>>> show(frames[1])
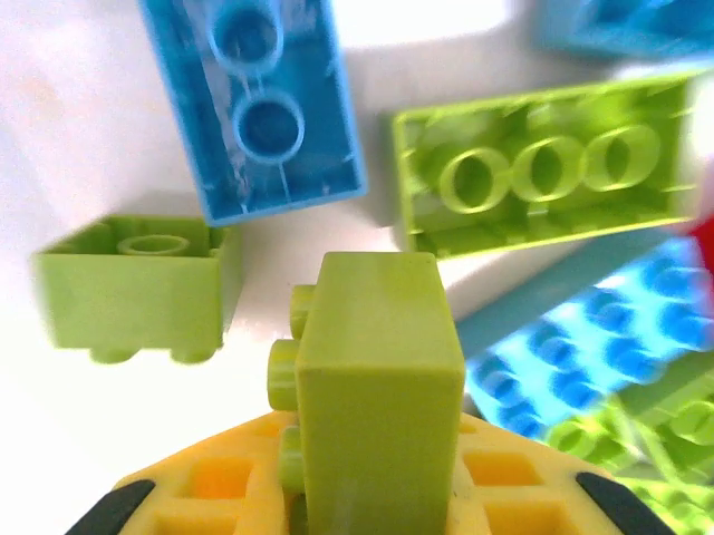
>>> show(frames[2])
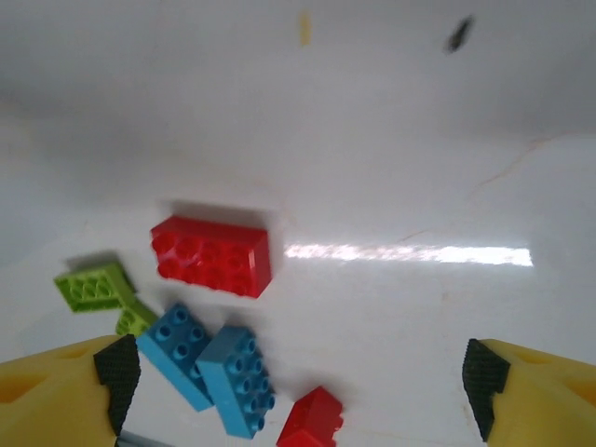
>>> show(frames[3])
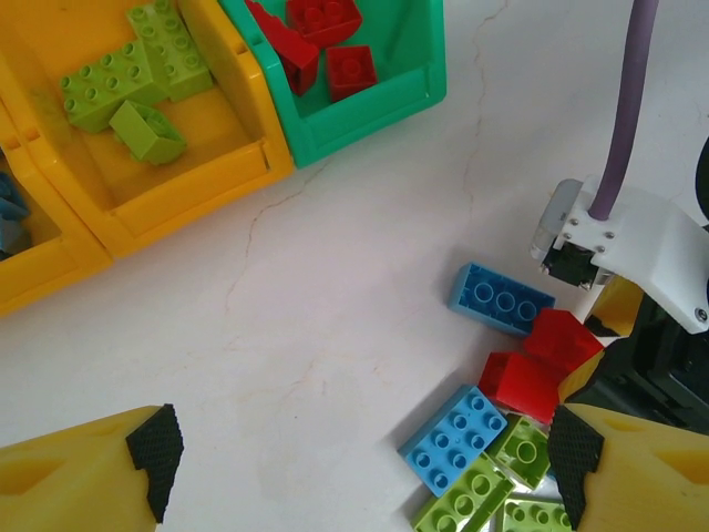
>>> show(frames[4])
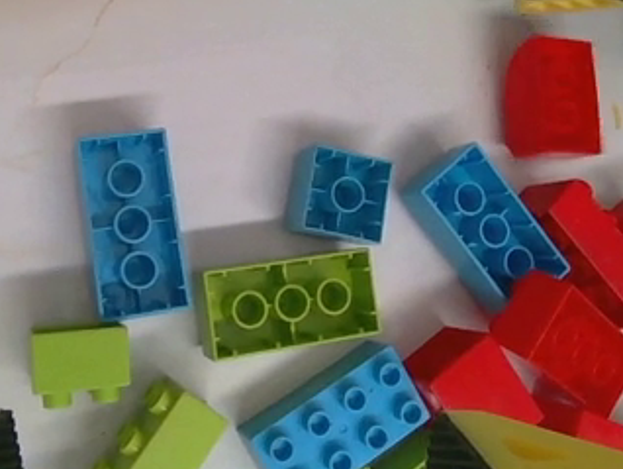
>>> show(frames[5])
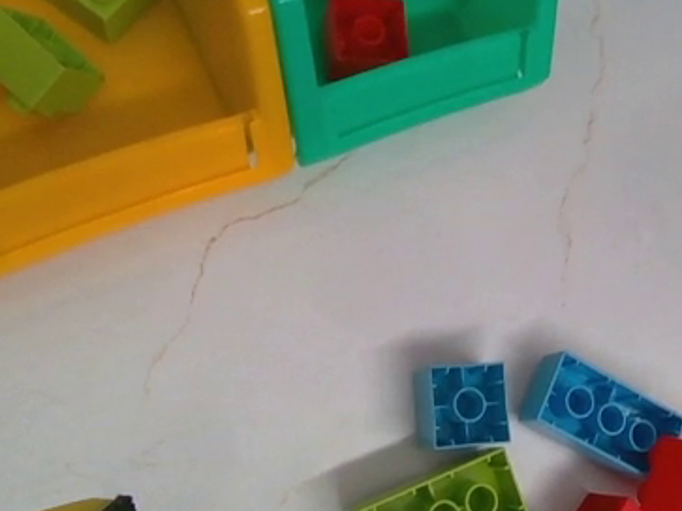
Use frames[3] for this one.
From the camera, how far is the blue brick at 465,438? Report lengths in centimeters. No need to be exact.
approx. 27 cm
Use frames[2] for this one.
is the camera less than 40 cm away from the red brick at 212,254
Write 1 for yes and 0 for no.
1
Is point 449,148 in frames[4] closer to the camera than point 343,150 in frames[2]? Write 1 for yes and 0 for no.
0
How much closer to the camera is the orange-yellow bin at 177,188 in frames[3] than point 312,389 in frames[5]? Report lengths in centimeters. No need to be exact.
5 cm
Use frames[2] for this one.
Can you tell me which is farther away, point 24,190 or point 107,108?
point 24,190
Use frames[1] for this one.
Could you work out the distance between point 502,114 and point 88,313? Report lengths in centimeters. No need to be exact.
approx. 9 cm
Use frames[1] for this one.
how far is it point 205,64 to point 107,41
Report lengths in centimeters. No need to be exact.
approx. 2 cm
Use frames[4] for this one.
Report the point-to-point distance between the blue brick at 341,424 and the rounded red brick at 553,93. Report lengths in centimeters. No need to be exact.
approx. 16 cm
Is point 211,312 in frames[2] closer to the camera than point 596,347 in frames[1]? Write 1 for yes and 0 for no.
0
